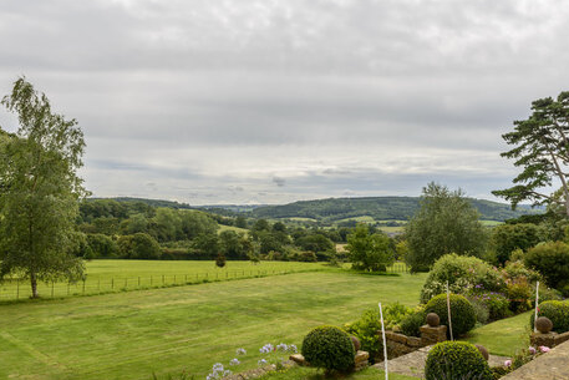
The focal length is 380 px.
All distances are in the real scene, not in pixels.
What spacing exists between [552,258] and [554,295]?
236 centimetres

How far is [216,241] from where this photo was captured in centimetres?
6210

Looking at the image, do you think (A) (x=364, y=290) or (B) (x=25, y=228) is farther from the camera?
(A) (x=364, y=290)

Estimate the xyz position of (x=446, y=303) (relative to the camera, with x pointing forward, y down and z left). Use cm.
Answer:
(1023, 306, -435)

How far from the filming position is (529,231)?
107 ft

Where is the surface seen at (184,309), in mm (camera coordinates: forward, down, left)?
(20729, 6565, 5451)

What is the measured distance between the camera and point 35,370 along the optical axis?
11345 millimetres

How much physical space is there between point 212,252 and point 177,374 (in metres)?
52.1

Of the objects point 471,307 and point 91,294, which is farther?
point 91,294

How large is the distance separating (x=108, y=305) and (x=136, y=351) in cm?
1012

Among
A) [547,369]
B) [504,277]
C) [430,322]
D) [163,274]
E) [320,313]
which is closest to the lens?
[547,369]

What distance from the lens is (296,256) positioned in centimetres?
6409

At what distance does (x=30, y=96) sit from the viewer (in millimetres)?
23688

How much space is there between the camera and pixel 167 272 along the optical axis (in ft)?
133

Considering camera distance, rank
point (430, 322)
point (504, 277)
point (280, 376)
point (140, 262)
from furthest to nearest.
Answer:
1. point (140, 262)
2. point (504, 277)
3. point (430, 322)
4. point (280, 376)

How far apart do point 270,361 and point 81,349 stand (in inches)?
297

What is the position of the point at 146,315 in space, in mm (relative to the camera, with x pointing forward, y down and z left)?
(19131, 6377, 6984)

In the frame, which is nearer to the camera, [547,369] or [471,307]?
[547,369]

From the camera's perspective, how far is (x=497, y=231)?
32.9 m

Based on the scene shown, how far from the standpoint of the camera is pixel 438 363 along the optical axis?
5546mm

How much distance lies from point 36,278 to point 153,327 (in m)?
11.6

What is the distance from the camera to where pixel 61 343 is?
14.3 m

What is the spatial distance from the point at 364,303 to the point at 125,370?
48.1 feet
